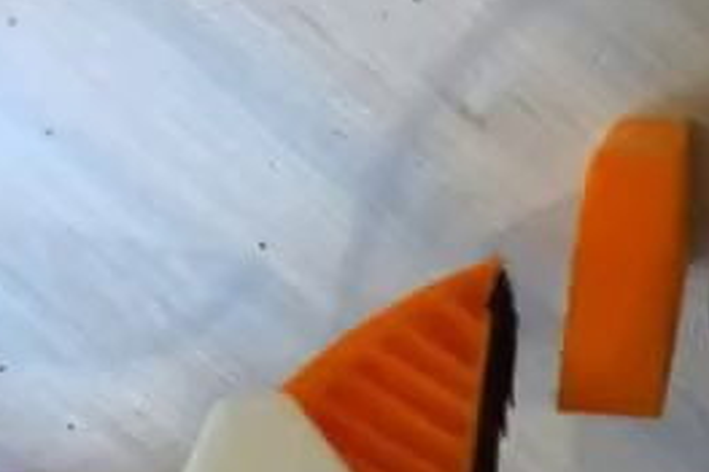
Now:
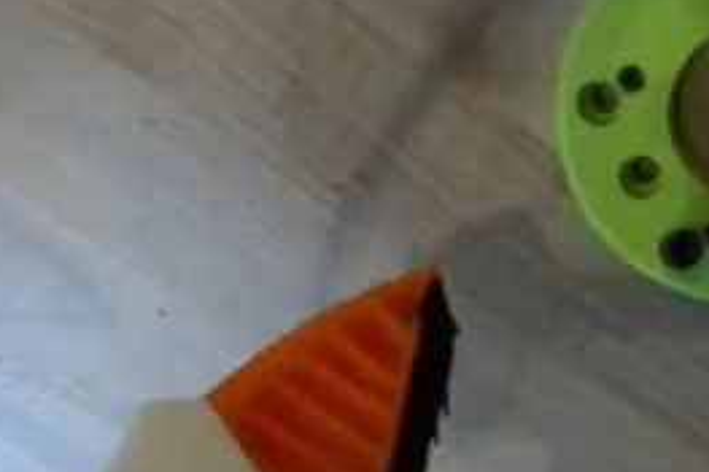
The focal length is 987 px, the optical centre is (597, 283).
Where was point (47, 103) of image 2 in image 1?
out of view
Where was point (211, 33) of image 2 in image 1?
out of view
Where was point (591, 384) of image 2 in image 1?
out of view
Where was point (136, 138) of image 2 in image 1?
out of view
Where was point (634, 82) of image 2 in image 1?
out of view
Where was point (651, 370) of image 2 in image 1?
out of view
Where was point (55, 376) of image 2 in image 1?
out of view
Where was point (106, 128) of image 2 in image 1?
out of view
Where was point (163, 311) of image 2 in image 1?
out of view
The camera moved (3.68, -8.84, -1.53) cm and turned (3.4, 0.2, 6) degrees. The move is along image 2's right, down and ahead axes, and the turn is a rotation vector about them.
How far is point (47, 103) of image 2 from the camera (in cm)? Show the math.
In image 1: out of view, so can't triangulate
Estimated depth ~ 25.9 cm
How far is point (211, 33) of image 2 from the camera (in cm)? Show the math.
In image 1: out of view, so can't triangulate
Estimated depth ~ 25.2 cm
